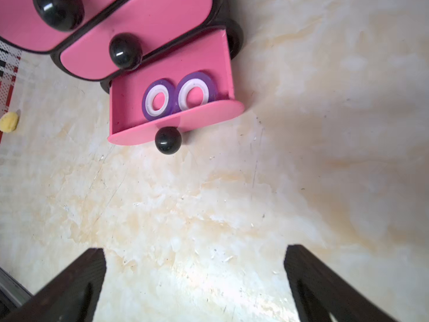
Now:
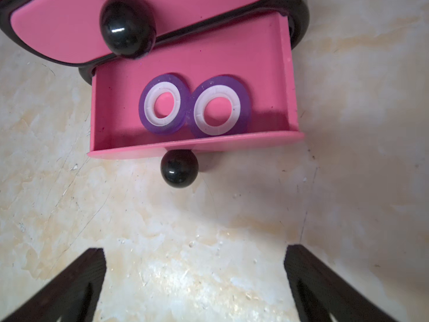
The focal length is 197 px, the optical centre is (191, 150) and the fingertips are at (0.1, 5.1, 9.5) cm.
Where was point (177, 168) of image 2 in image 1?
[165, 139]
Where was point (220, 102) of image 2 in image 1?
[196, 91]
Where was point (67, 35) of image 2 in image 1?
[92, 61]
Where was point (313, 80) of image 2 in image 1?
[258, 68]
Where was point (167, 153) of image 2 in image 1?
[159, 130]
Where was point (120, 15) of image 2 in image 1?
[120, 45]
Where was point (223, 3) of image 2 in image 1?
[180, 28]
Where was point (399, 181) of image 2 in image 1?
[314, 129]
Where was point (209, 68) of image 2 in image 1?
[186, 71]
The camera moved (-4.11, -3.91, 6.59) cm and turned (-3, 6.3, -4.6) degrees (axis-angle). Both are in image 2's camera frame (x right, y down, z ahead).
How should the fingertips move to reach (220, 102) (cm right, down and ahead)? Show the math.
In image 1: (196, 91)
Lens distortion: small
With the camera's turn undone = (196, 91) rotated by (3, -6.3, 4.6) degrees = (179, 79)
Disparity in x = 179 - 220 = -41 px
Pixels from centre = 179 - 191 = -12 px
Depth = (focal length · move right - pixels from centre · move ahead) / disparity = (197 · (-4.11) - (-12) · 6.59) / (-41) = (-809.67 - (-79.08)) / (-41) = -730.59 / (-41) = 17.8 cm
Right of the camera ≈ 2.6 cm
Down from the camera ≈ -4.0 cm
From the fingertips = (right, down, depth) - fingertips = (2.6, -4.0, 17.8) - (0.1, 5.1, 9.5) = (2.5, -9.1, 8.3) cm
Would the fingertips close on that exact spot? no
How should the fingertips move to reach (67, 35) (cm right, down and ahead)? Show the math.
In image 1: (92, 61)
Lens distortion: small
With the camera's turn undone = (92, 61) rotated by (3, -6.3, 4.6) degrees = (69, 33)
Disparity in x = 69 - 67 = 2 px, too small to triangulate
Depth by eye ≈ 13.7 cm
Right of the camera ≈ -8.7 cm
Down from the camera ≈ -7.5 cm
From the fingertips = (right, down, depth) - fingertips = (-8.7, -7.5, 13.7) - (0.1, 5.1, 9.5) = (-8.8, -12.6, 4.2) cm
Would the fingertips close on that exact spot? no
